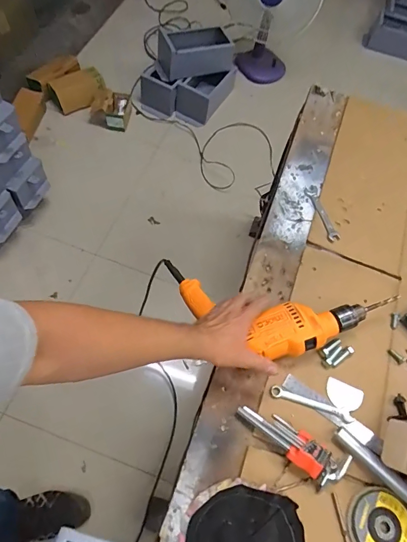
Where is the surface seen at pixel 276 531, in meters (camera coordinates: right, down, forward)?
(0.098, 0.349, 0.524)

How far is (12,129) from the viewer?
1.13 metres

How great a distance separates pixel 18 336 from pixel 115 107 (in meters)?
1.50

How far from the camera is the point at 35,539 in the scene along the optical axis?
95.7 centimetres

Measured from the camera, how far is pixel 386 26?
2049mm

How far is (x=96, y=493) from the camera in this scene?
110.6cm

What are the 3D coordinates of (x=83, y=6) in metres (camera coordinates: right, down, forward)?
(-0.570, -1.258, 1.858)

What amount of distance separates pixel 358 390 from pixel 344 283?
0.20 meters

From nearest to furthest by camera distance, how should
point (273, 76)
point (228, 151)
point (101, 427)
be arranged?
point (101, 427)
point (228, 151)
point (273, 76)

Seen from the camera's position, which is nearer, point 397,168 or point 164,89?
point 397,168

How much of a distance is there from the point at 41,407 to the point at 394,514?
3.126ft

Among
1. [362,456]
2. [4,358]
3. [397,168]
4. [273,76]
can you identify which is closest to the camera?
[4,358]

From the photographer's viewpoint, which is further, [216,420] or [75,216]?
[75,216]

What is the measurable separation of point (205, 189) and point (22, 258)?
2.365ft

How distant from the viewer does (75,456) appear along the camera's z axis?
113.4 cm

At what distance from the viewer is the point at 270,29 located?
1.77m

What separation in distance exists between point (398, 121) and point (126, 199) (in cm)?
96.2

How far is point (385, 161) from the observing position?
891 mm

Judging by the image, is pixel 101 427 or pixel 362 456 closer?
pixel 362 456

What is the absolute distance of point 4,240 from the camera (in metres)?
1.29

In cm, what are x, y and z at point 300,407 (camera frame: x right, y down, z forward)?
(15.4, 21.7, 62.1)

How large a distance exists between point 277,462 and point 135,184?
47.81 inches

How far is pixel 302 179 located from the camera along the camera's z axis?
0.84 meters
